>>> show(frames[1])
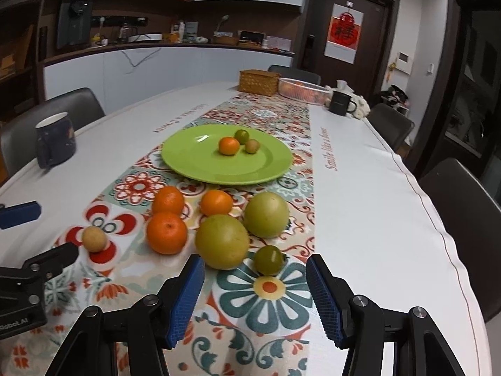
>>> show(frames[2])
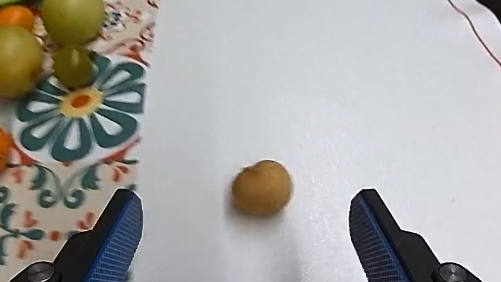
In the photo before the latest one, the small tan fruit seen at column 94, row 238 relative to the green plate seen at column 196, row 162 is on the left.
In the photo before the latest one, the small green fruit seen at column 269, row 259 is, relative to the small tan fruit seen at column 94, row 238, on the right.
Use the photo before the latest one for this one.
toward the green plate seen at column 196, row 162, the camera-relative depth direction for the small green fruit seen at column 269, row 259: farther
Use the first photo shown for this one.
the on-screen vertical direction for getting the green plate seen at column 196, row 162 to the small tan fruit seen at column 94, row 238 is down
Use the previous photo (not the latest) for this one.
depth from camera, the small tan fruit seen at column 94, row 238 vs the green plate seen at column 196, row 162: closer
